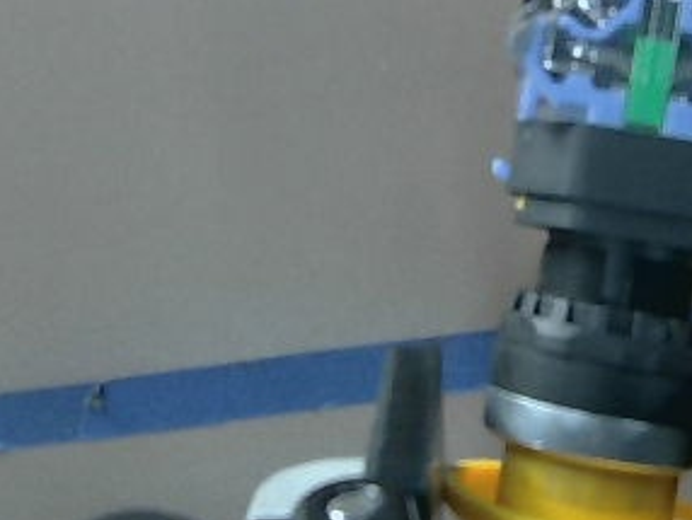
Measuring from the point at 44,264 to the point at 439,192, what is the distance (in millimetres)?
65

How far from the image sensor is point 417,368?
15.3 centimetres

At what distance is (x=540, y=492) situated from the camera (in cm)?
13.7

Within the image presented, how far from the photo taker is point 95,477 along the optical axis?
0.183 m

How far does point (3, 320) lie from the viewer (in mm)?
193

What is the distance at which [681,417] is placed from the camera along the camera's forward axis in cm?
13.3

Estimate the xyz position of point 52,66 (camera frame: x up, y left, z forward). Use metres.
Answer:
(0.032, 0.048, 0.191)

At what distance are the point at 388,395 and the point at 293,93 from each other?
0.193 ft

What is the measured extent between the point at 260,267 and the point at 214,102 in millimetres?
28

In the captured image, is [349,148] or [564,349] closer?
[564,349]

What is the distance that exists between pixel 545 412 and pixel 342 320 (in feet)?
0.170

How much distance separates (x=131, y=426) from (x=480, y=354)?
5.4cm

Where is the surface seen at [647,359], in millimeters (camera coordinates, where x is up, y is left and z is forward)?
(-12, -35, 132)

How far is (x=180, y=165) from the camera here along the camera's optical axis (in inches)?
7.35

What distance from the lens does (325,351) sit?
17.9 cm

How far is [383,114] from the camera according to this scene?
0.587ft

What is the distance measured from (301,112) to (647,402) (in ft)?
0.252

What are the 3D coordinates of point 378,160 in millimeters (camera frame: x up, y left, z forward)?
(16, -5, 180)

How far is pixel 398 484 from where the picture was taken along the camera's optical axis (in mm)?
122

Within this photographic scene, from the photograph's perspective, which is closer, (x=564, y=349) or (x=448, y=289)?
(x=564, y=349)
